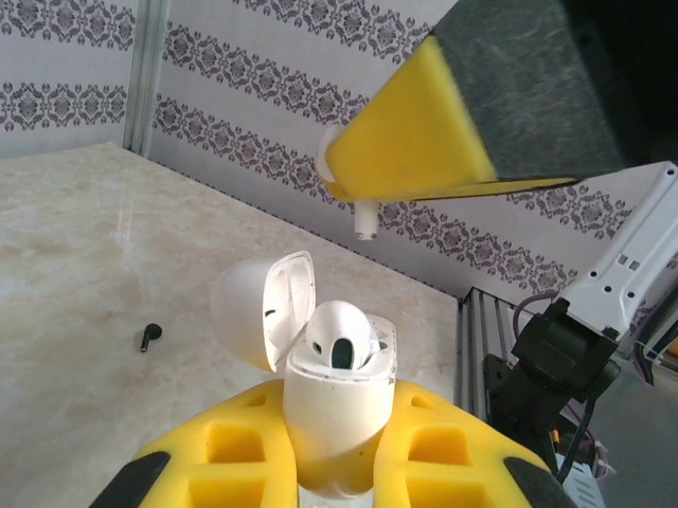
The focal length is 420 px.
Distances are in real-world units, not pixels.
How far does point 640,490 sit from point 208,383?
0.47 metres

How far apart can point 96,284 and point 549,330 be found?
1.548 feet

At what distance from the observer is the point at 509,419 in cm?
45.7

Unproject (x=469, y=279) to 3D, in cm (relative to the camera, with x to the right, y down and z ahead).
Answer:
(25.3, 4.1, 76.5)

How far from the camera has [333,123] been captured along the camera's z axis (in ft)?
2.42

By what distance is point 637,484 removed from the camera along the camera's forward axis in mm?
451

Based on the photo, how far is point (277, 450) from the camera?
0.06 m

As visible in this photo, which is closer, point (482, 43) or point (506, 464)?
point (506, 464)

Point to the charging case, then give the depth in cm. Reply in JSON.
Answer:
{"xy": [337, 412], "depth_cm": 6.9}

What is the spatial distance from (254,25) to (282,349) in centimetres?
77.5

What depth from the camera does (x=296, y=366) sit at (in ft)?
0.23

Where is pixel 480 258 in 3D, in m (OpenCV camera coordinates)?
(0.266, 0.002, 0.746)

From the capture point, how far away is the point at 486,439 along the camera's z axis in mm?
68

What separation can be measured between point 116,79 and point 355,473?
2.868 ft

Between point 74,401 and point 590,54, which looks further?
point 74,401

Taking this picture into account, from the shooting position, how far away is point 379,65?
684mm

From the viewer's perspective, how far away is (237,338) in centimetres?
7.6

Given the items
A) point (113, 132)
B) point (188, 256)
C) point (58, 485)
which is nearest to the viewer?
point (58, 485)
